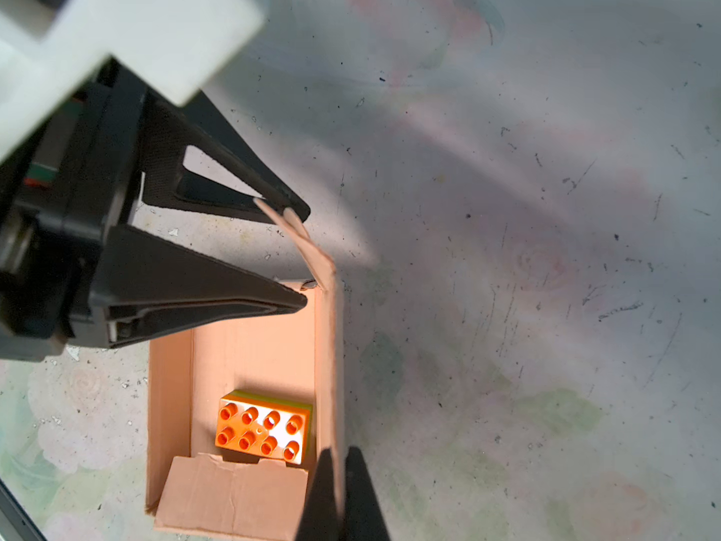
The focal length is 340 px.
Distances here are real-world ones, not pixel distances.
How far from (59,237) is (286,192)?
3.30 inches

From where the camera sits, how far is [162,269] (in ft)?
0.320

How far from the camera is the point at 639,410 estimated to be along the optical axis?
0.754ft

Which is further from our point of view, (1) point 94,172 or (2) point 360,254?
(2) point 360,254

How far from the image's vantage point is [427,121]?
263 millimetres

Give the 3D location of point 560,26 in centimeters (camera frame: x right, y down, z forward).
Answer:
(14.5, -16.7, 26.0)

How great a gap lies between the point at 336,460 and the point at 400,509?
0.191 m

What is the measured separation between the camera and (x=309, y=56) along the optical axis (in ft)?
0.912

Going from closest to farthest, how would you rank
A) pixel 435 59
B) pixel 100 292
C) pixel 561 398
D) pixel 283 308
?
pixel 100 292
pixel 283 308
pixel 561 398
pixel 435 59

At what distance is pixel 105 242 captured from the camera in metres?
0.089

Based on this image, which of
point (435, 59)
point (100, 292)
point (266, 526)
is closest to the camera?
point (100, 292)

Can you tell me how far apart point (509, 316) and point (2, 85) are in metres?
0.258

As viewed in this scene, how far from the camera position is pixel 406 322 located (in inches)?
9.80

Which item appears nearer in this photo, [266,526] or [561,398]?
[266,526]

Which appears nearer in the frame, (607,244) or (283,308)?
(283,308)

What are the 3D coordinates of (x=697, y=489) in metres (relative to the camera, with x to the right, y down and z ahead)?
(0.207, 0.126, 0.223)

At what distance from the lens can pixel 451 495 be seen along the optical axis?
235mm

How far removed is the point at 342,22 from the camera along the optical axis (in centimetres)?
27.8

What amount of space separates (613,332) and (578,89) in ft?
0.526

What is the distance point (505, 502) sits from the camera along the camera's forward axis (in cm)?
23.2

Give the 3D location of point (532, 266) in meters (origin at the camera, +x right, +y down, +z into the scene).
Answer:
(0.118, -0.002, 0.245)

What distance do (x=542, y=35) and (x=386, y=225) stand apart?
0.567ft

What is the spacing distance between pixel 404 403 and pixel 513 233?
0.136 metres
